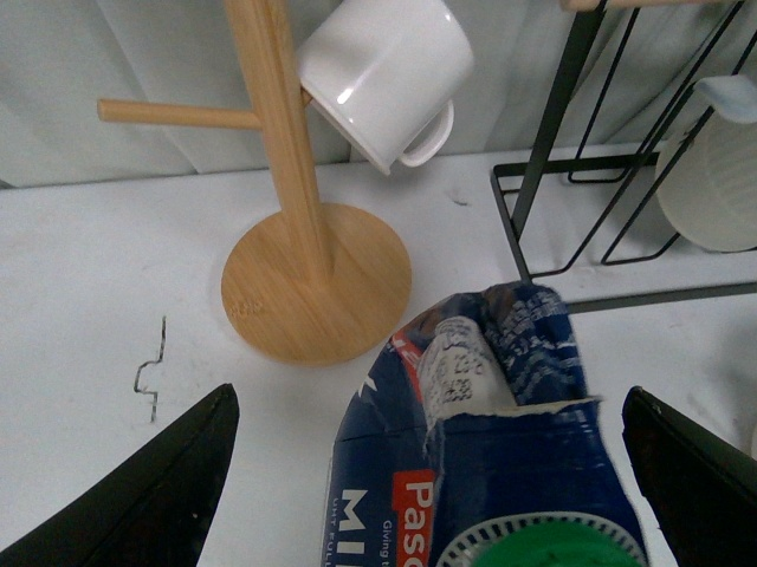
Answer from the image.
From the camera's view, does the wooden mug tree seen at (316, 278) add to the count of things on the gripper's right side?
no
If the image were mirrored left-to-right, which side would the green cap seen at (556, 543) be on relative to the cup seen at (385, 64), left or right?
left
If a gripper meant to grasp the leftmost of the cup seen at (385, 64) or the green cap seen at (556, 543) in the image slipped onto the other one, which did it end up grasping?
the green cap
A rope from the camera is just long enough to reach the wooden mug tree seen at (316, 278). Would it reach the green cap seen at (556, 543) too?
yes
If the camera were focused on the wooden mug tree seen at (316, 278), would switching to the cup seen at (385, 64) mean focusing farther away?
no
